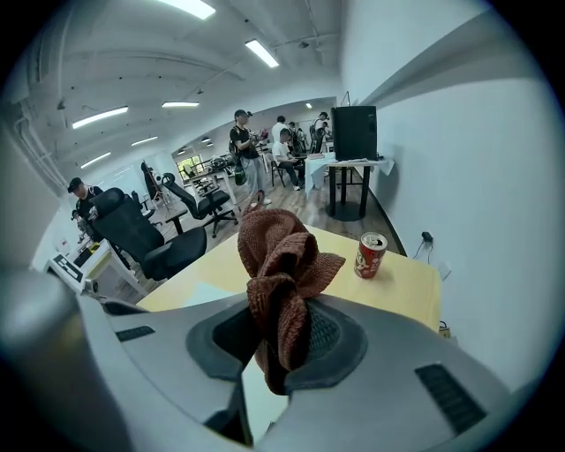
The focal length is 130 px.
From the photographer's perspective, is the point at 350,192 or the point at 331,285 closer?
the point at 331,285

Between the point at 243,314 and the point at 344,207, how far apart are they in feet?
6.658

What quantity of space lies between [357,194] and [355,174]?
1203mm

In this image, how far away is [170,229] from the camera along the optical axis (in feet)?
7.931

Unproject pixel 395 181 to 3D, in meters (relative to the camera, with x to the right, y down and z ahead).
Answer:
(1.204, -0.437, 1.114)

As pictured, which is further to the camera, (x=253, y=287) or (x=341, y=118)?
(x=341, y=118)

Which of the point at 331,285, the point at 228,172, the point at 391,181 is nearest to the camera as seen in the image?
the point at 331,285

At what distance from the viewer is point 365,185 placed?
1.425 meters

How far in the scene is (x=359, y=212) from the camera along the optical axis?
1640 millimetres

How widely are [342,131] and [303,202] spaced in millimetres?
1338

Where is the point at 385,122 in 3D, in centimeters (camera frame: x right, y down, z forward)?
(124.5, -120.7, 112.2)

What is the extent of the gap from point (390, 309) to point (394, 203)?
147.4cm

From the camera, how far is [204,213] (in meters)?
1.723

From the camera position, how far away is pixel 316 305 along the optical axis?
77 millimetres

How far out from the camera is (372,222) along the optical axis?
1457mm

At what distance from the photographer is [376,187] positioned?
172.3 cm

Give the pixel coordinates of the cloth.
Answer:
[281, 265]

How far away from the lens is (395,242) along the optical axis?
1127 millimetres
